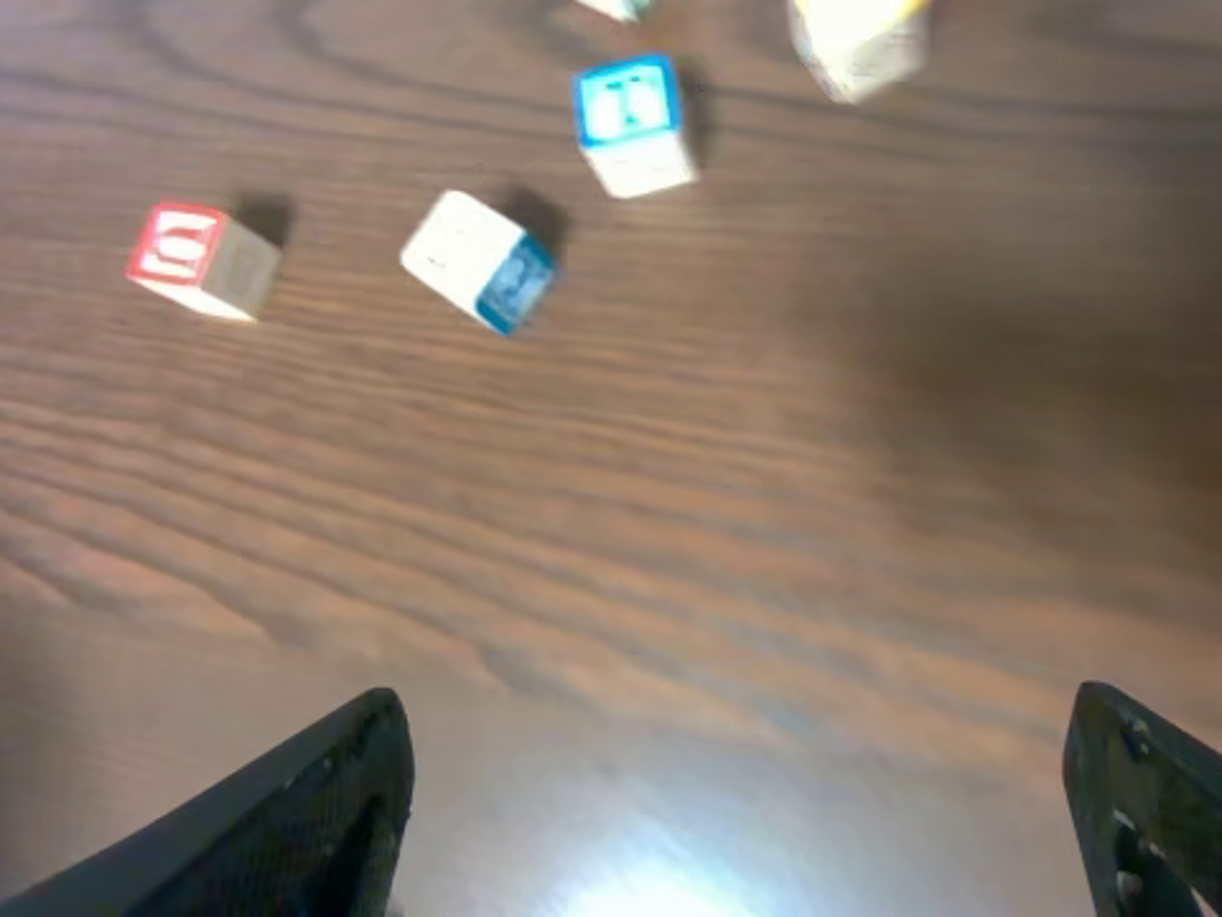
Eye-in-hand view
Estimate the white block at (625,92)'s real width, not how big it looks in the image. Answer in centimetres. Roughly is fine. Spell it out. three centimetres
How far does the camera sit from the white block at (625,92) in centimetres? Roughly is fine. Spell it out. twenty-six centimetres
